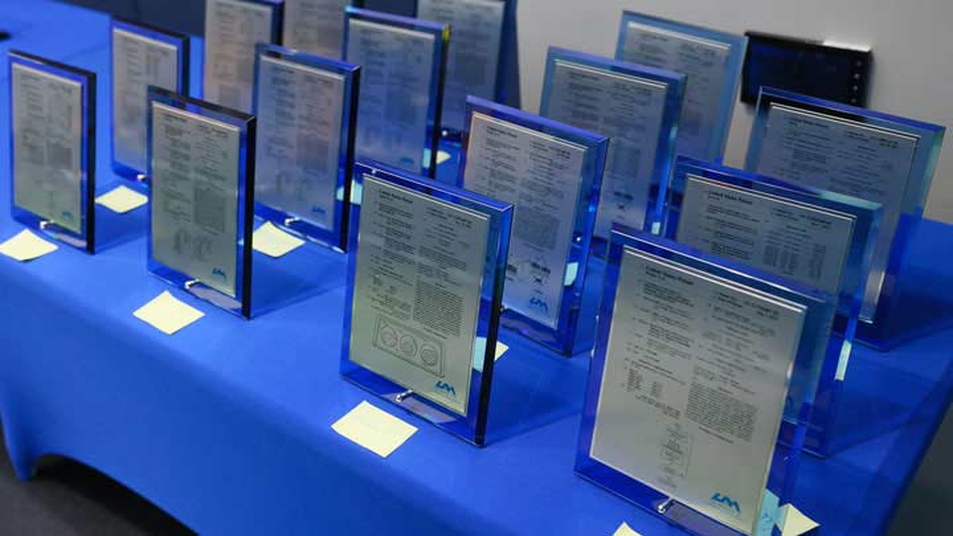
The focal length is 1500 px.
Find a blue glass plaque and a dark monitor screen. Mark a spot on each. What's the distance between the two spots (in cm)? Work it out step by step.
Blue glass plaque: pixel (784, 248), depth: about 137.3 cm
Dark monitor screen: pixel (805, 69), depth: about 228.4 cm
Difference across the image: about 35.8 cm
Depth difference = 228.4 - 137.3 = 91.1 cm
Total distance = sqrt(difference across the image^2 + depth difference^2) = sqrt(35.8^2 + 91.1^2) = 97.9 cm
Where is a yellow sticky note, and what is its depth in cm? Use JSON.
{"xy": [373, 429], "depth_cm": 140.9}
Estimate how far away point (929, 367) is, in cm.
155.4
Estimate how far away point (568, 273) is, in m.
1.477
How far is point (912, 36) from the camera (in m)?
2.177
